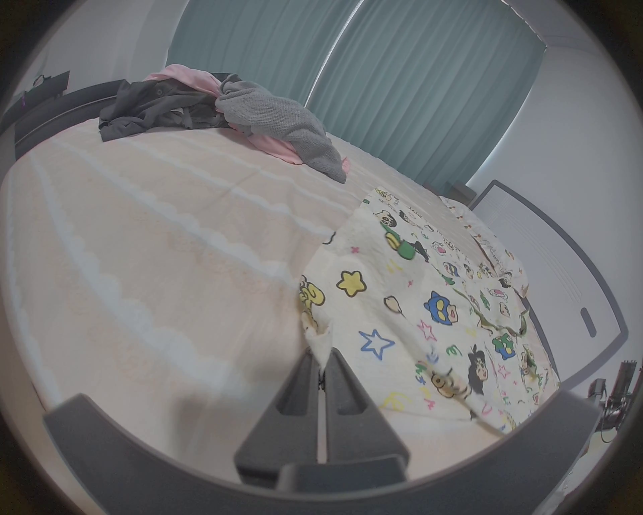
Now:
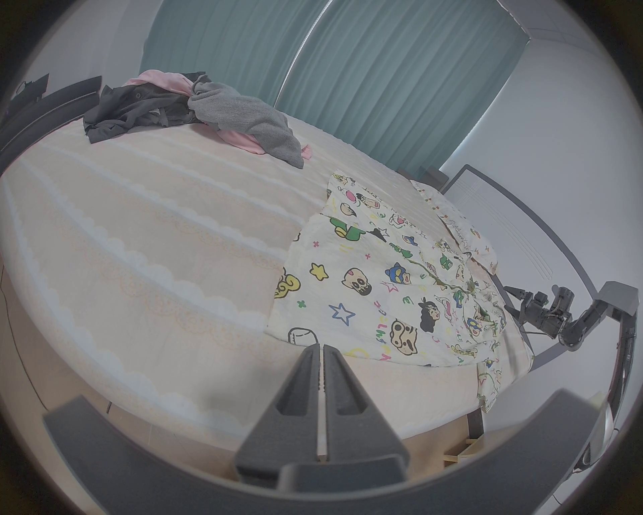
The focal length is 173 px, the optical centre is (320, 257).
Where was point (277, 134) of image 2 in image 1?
[317, 143]
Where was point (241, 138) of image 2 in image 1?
[276, 145]
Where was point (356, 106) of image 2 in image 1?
[383, 119]
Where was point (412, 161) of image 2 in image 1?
[439, 175]
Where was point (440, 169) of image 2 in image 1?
[467, 184]
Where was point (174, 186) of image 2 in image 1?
[196, 198]
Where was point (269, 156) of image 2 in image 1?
[307, 167]
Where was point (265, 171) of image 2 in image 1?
[306, 185]
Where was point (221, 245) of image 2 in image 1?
[266, 293]
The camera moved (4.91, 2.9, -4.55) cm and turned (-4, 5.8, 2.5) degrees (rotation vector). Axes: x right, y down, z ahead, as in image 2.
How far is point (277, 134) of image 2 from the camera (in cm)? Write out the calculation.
In image 1: (317, 143)
Lens distortion: too large to triangulate
Estimated depth ≈ 32.2 cm
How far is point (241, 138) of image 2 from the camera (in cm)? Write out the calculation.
In image 1: (276, 145)
Lens distortion: too large to triangulate
Estimated depth ≈ 30.5 cm
